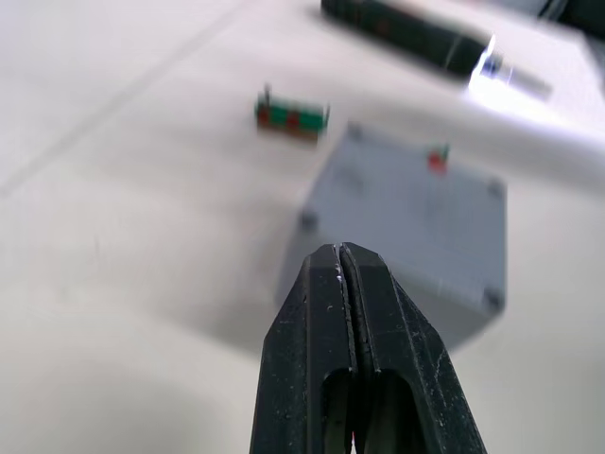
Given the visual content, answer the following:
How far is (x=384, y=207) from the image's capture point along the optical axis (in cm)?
15.8

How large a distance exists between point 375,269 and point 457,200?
11.0cm

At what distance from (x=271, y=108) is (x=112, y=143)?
10.6cm

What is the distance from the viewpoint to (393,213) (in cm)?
15.7

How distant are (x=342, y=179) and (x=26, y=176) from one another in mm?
176

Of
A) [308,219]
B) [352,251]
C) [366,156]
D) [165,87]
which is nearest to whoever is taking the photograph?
[352,251]

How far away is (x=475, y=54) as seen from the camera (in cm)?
35.7

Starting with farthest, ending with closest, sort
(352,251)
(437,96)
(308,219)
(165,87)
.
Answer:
(437,96), (165,87), (308,219), (352,251)

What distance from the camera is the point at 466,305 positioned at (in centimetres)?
13.1

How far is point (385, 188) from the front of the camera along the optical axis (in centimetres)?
16.6

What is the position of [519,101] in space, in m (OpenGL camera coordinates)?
(0.228, 0.130, -0.385)

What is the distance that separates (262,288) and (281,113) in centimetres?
13.2

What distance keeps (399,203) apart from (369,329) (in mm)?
108

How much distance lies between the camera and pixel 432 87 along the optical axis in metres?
0.372

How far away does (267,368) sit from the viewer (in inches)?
2.34

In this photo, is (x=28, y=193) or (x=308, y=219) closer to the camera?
(x=308, y=219)

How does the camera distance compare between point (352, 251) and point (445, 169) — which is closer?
point (352, 251)

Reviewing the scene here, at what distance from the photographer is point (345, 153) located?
0.177 metres

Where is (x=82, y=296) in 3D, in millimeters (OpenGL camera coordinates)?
(-98, -32, -164)

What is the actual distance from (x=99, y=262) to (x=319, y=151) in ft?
0.505

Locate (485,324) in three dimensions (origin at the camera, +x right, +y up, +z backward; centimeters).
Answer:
(7.0, -3.8, -14.0)

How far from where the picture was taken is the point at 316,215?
14.7 centimetres

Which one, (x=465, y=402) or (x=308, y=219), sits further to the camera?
(x=308, y=219)
